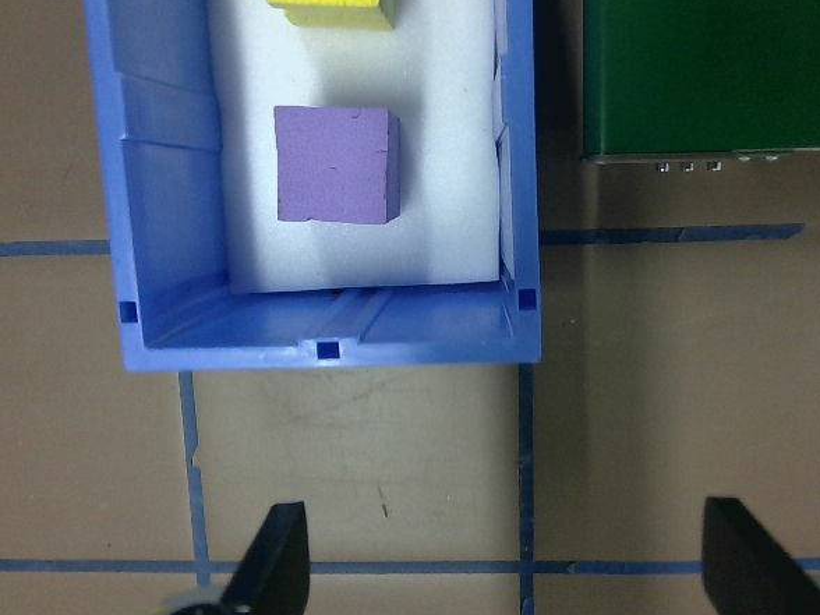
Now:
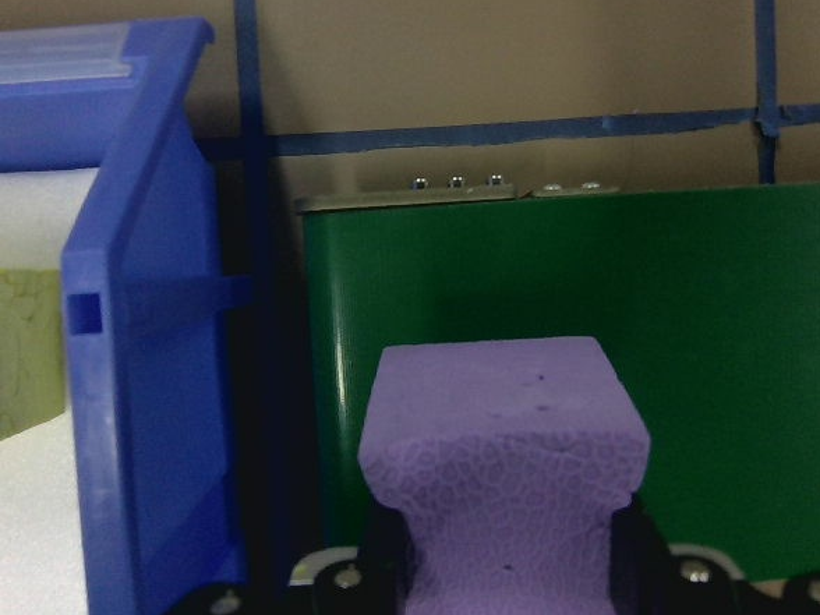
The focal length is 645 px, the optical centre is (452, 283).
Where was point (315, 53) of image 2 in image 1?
out of view
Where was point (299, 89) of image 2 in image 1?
out of view
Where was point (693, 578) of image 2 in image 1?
on the gripper
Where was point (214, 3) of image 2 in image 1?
out of view
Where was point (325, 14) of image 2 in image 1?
out of view
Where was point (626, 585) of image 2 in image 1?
on the gripper
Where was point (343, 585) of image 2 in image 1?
on the gripper
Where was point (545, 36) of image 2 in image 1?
out of view
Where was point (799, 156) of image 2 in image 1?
out of view
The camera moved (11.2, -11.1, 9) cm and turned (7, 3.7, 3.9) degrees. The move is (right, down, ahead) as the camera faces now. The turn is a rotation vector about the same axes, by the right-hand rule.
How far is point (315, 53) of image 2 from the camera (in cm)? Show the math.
Same point in image 1: out of view, so can't triangulate
Estimated depth ≈ 29.3 cm
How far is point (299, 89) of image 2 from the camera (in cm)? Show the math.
Same point in image 1: out of view, so can't triangulate
Estimated depth ≈ 29.3 cm
